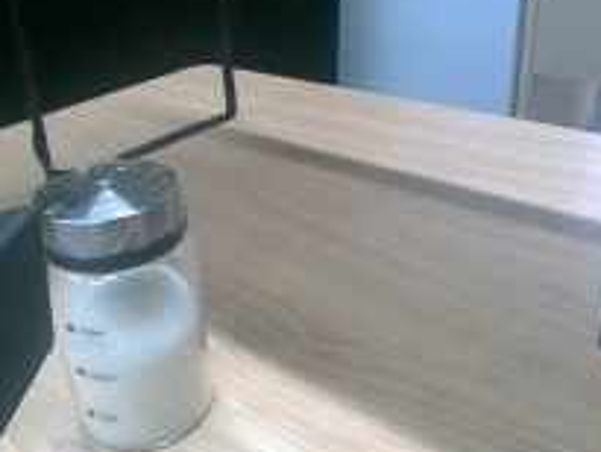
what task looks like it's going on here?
maybe picking up or placing the jar, can't tell for sure
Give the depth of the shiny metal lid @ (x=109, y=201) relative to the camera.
roughly 284 millimeters
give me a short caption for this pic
A clear jar of white granules with a shiny metal lid stands on a light wood surface.
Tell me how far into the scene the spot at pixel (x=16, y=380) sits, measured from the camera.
roughly 87 millimeters
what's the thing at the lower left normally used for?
It's for storing and dispensing something dry like sugar or salt.
